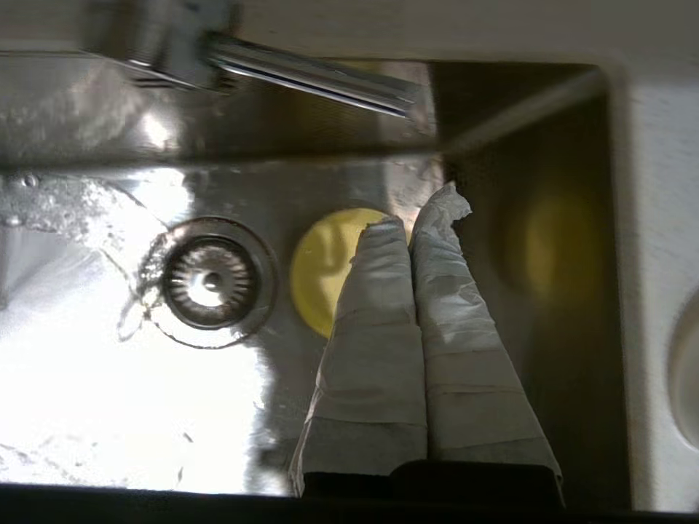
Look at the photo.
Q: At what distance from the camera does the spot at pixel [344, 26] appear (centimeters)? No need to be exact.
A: Somewhere near 23 centimetres.
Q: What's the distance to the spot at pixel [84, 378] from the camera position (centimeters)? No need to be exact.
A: The depth is 41 centimetres.
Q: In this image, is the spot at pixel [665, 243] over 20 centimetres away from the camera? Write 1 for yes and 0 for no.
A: 1
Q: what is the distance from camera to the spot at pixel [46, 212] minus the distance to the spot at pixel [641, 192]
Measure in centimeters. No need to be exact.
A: 11 centimetres, approximately.
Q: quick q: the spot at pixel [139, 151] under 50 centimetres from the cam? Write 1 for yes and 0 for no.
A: 1
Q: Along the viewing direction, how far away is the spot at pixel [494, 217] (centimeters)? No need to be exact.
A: 42 centimetres.
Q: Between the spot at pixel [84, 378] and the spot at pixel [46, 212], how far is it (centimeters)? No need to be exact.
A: Somewhere around 14 centimetres.
